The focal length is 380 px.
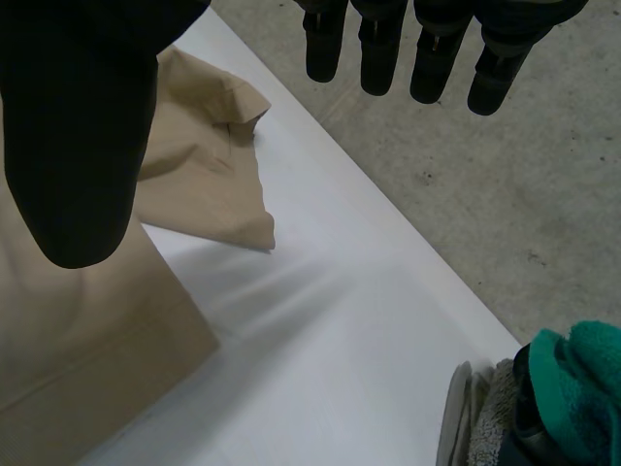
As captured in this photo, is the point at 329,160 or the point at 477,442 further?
the point at 329,160

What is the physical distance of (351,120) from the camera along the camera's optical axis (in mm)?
684

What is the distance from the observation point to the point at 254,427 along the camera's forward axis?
196mm

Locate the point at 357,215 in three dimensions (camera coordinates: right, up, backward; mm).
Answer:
(67, 20, -509)

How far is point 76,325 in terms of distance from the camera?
0.567 feet

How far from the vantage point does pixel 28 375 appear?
14.8cm

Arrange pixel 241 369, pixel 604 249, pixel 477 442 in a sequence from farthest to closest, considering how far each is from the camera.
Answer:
pixel 604 249, pixel 477 442, pixel 241 369

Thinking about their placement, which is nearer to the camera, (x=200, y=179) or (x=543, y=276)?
(x=200, y=179)

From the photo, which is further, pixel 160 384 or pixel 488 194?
pixel 488 194

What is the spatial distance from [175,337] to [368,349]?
167 mm

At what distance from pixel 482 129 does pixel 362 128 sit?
0.646ft

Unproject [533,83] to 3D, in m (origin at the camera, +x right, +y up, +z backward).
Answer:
(0.328, 0.212, -0.550)

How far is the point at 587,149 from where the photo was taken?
533 mm

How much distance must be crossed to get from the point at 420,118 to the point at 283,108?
226 millimetres

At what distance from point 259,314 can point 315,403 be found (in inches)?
2.59

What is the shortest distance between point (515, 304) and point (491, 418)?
0.376 m

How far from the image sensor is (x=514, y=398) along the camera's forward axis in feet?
1.046

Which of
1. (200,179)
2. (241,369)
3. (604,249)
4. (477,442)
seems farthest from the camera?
(604,249)

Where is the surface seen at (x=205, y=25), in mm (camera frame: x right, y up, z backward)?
(-179, 358, -666)

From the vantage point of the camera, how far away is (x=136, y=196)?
25.9cm

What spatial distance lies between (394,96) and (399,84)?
0.020m

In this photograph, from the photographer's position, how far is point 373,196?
24.43 inches

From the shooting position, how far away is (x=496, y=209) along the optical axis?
600mm
